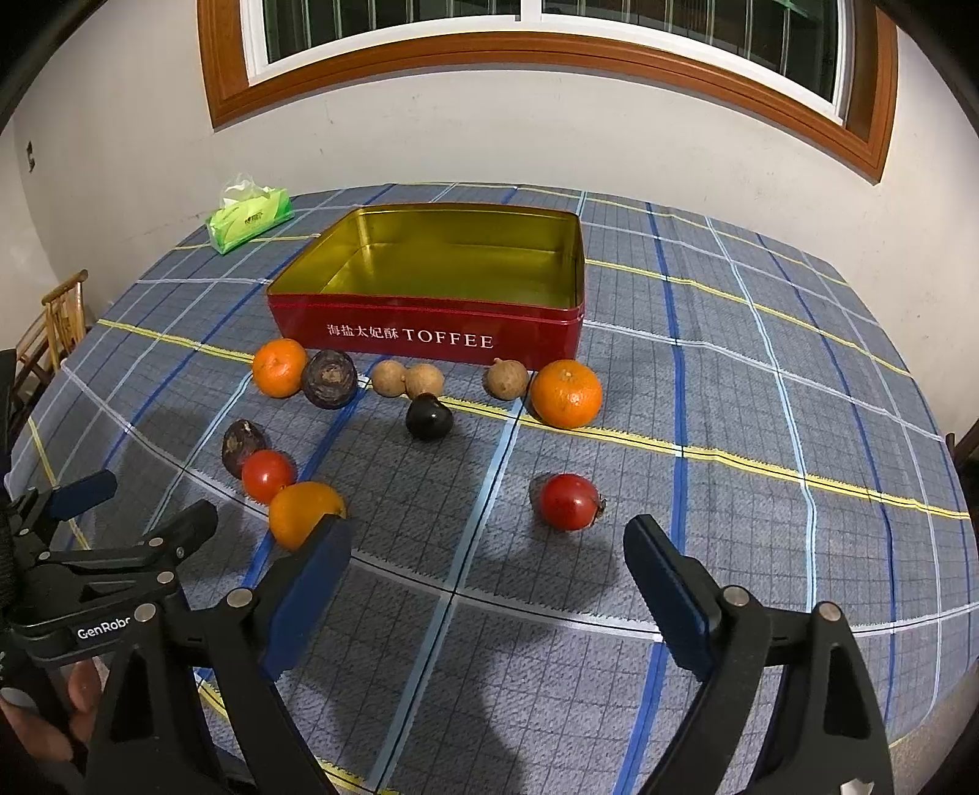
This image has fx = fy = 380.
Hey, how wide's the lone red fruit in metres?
About 0.029 meters

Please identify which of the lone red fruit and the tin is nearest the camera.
The lone red fruit

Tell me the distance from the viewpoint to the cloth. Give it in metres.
About 0.234 meters

